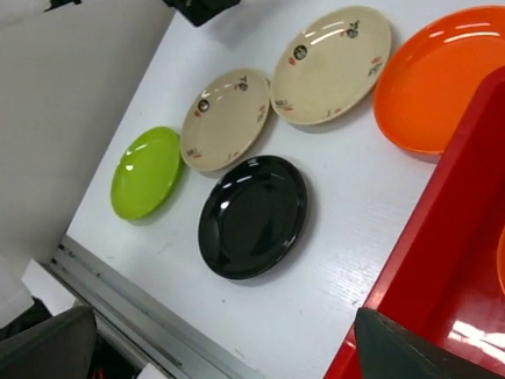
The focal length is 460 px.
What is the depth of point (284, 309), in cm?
47.0
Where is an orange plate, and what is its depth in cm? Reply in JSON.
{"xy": [428, 84], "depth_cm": 44.0}
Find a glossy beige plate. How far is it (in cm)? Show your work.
Location: (329, 66)
Edge pixels: (281, 115), (382, 14)
Size in the image = sqrt((382 - 281)**2 + (115 - 14)**2) = 143 px
Real size ~ 15.2 cm
Depth = focal length * real size / size in the image = 460 * 15.2 / 143 = 48.9 cm
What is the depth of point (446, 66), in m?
0.433
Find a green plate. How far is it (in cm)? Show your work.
Location: (146, 174)
Edge pixels: (124, 219), (170, 129)
Size in the image = sqrt((170 - 124)**2 + (219 - 129)**2) = 101 px
Real size ~ 15.0 cm
Depth = focal length * real size / size in the image = 460 * 15.0 / 101 = 68.3 cm
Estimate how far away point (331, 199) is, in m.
0.475
